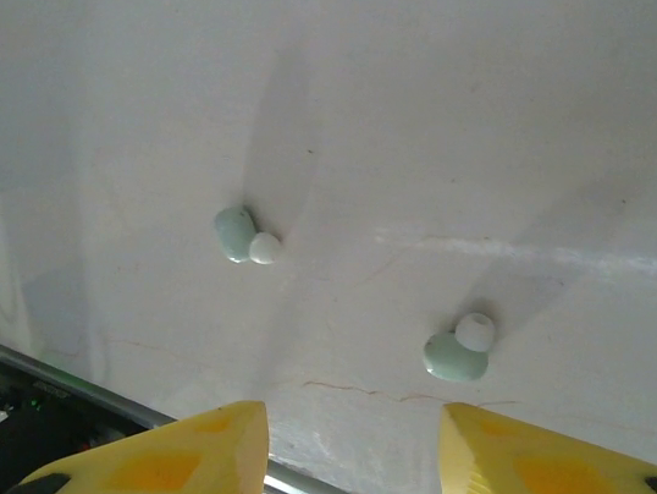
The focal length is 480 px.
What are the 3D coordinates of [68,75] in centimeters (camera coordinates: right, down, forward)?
(-11.4, -7.5, 21.4)

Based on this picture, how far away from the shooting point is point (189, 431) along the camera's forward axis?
0.252 feet

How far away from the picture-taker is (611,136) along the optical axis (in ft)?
0.375

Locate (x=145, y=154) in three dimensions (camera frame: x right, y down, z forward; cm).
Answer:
(-7.8, -4.0, 20.9)

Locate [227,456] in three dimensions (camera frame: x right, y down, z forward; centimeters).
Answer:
(-1.4, 3.0, 6.9)

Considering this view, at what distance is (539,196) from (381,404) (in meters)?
0.109

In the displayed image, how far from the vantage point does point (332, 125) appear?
15.4 centimetres

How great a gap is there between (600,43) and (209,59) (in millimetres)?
122

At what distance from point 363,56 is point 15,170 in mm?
229

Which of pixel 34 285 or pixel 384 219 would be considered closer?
pixel 384 219

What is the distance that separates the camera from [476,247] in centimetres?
14.5

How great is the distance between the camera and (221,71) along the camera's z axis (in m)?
0.169

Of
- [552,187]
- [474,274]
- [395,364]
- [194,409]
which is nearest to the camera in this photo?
[552,187]

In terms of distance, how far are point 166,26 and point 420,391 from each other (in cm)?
16.4

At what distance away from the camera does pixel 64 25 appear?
7.94 inches

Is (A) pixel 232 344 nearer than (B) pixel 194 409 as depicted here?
Yes

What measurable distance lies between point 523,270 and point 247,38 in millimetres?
114

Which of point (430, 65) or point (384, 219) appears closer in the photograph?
point (430, 65)

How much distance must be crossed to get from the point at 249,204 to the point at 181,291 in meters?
0.075

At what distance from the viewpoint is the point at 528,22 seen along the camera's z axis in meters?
0.114

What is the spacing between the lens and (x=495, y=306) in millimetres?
150

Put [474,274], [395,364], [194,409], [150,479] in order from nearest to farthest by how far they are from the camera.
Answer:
[150,479] < [474,274] < [395,364] < [194,409]

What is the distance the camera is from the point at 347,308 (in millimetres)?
184
